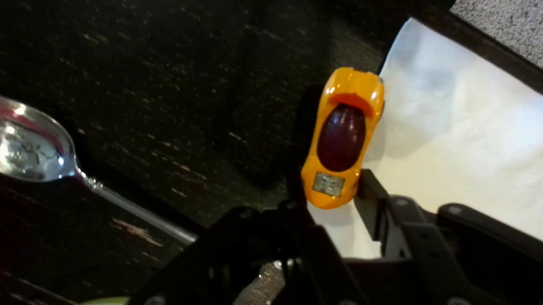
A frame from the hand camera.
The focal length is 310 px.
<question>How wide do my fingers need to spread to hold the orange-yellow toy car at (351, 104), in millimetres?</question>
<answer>26 mm</answer>
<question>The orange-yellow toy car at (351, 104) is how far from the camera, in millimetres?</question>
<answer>142 mm</answer>
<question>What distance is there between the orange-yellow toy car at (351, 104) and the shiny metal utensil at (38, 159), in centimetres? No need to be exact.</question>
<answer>17 cm</answer>
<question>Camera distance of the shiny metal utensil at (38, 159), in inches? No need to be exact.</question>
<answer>7 in</answer>
